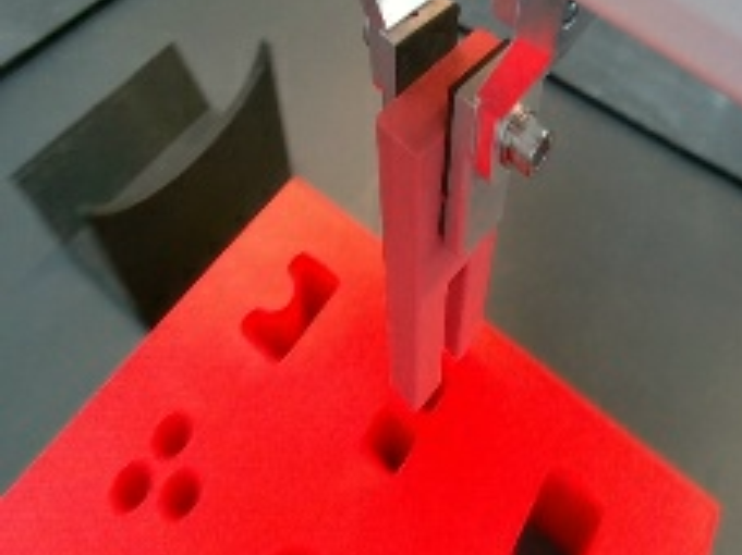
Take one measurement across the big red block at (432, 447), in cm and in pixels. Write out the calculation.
Physical span ≈ 23.8 cm
Edges: (53, 447), (642, 447)
Apparent span = 642 − 53 = 589 px
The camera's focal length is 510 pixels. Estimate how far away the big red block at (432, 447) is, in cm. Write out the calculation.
Depth = focal length × physical span / apparent span = 510 × 23.8 / 589 = 20.6 cm
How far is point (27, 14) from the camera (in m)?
0.390
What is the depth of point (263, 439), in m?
0.207
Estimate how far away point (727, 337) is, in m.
0.290
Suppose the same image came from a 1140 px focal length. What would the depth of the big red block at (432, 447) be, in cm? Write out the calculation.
Depth = focal length × physical span / apparent span = 1140 × 23.8 / 589 = 46.1 cm
